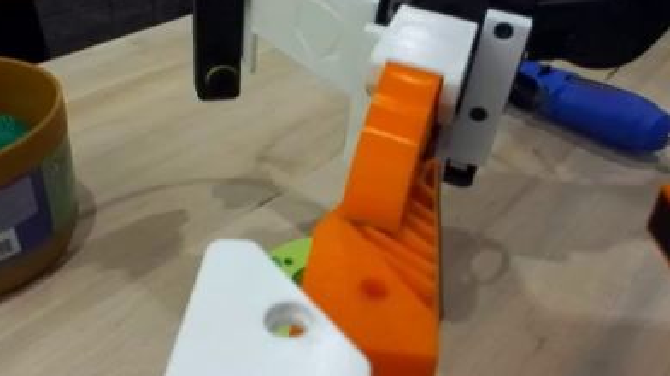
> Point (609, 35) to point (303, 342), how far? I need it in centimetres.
28.1 cm.
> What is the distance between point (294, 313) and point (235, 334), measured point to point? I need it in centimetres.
0.9 cm.
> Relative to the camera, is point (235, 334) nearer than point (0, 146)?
Yep.
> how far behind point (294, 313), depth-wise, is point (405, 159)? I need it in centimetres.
5.1 cm.
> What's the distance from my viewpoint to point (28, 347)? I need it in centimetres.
34.6 cm.
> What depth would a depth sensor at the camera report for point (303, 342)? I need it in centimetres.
8.1 cm.
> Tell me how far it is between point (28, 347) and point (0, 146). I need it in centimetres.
12.3 cm.
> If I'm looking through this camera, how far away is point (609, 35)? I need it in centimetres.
30.4 cm.
